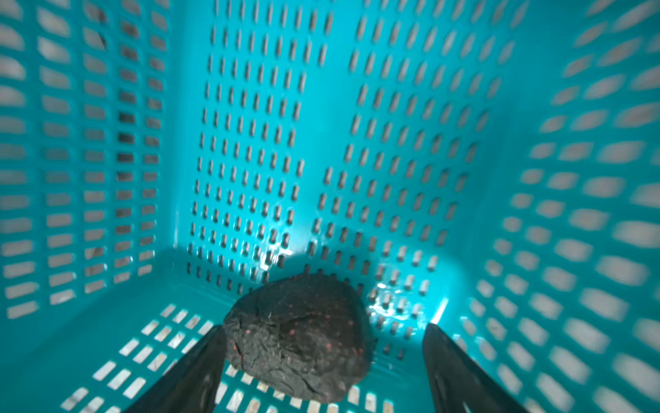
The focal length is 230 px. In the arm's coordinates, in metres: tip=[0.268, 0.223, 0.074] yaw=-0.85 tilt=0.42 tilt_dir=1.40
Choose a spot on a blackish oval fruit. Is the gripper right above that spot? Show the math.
Blackish oval fruit: at (300, 339)
Going straight down, the gripper lands at: (336, 299)
Offset right in the picture ≈ -0.013 m
Offset up in the picture ≈ -0.011 m
Picture right, in the arm's axes = (cos(yaw), sin(yaw)) = (cos(-0.85), sin(-0.85)) = (0.660, -0.751)
Picture up, in the arm's axes = (-sin(yaw), cos(yaw)) = (0.751, 0.660)
Move = offset right × picture right + offset up × picture up = -0.013 × (0.660, -0.751) + (-0.011) × (0.751, 0.660) = (-0.017, 0.003) m
New position = tip + move = (0.268, 0.223) + (-0.017, 0.003) = (0.251, 0.226) m
Length of the move = √((-0.017)² + 0.003²) = 0.017 m
Lined up (within 0.02 m)? 0.017 < 0.02, so yes
